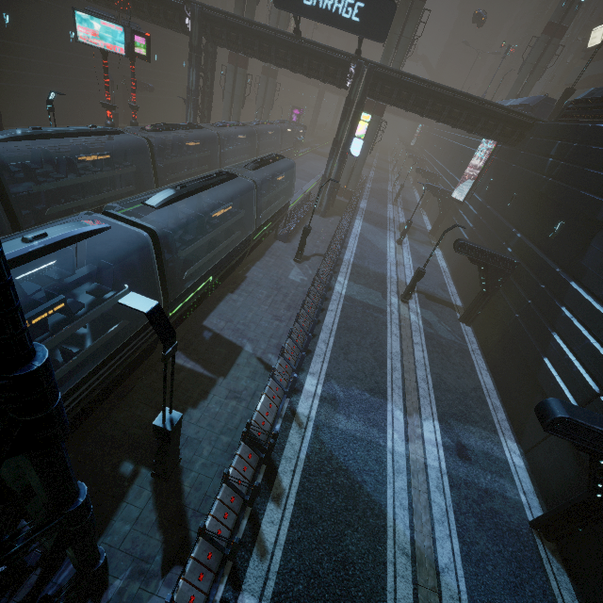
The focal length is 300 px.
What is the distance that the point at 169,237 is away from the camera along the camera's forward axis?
408 inches

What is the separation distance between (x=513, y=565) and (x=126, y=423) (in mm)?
12200

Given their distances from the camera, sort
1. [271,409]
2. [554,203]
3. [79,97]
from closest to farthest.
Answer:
[271,409]
[554,203]
[79,97]

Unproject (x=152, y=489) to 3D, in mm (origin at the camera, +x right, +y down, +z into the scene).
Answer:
(-3924, 4939, 7922)

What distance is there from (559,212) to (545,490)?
13329mm

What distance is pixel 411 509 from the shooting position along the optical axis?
9.39 meters

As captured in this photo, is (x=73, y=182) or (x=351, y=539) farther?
(x=73, y=182)

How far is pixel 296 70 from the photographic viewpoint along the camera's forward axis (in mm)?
23812

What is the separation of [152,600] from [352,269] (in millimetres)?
18894

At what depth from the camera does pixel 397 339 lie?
1639 cm

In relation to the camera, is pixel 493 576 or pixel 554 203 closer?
pixel 493 576

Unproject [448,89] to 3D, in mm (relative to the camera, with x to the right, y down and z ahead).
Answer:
(10691, -15503, 22000)

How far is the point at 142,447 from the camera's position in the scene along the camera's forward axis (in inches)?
341

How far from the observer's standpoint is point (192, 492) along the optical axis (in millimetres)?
8117

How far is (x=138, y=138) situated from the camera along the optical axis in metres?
16.6

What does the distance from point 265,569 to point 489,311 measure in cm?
1786

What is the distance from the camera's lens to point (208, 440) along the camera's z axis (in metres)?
9.33

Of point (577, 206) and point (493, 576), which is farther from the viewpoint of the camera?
point (577, 206)

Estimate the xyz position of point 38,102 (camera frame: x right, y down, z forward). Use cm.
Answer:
(-2343, -1773, 2683)

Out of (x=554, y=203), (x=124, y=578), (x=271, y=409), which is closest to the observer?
(x=124, y=578)

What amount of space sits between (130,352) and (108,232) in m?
3.68

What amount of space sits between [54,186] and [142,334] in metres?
8.17

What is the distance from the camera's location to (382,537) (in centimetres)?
852
